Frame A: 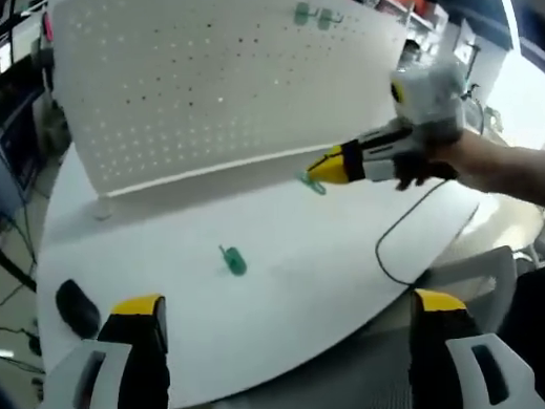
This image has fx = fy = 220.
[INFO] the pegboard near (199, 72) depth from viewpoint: 28.7 cm
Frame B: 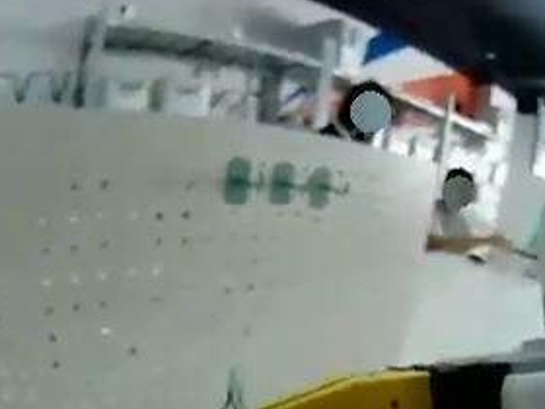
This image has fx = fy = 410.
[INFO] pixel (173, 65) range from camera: 276.8 cm
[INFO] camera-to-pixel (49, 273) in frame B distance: 30.8 cm
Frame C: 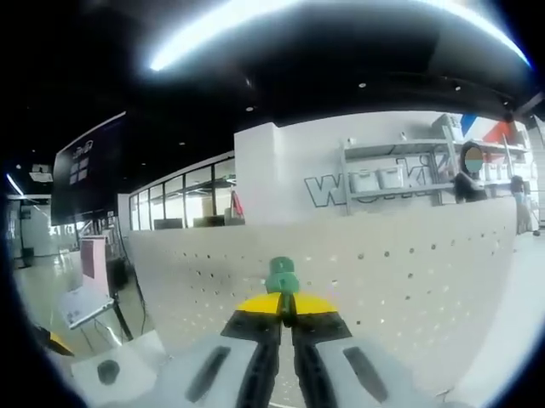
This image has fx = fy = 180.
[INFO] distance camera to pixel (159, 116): 208.3 cm
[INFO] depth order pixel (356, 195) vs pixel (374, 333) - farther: pixel (356, 195)
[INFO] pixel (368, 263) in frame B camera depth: 52.3 cm
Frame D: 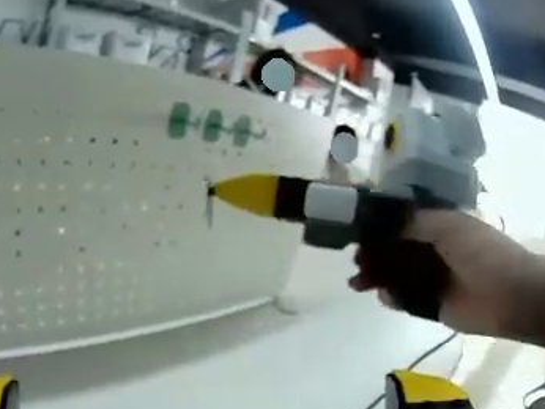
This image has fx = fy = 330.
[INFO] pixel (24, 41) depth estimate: 182.9 cm
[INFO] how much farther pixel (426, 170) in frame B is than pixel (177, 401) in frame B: 17.2 cm
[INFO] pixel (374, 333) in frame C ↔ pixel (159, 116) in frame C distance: 326.0 cm
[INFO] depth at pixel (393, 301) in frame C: 14.0 cm
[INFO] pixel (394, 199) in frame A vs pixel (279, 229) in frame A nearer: pixel (279, 229) in frame A
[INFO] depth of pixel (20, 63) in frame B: 223.8 cm
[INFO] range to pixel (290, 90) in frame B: 329.3 cm
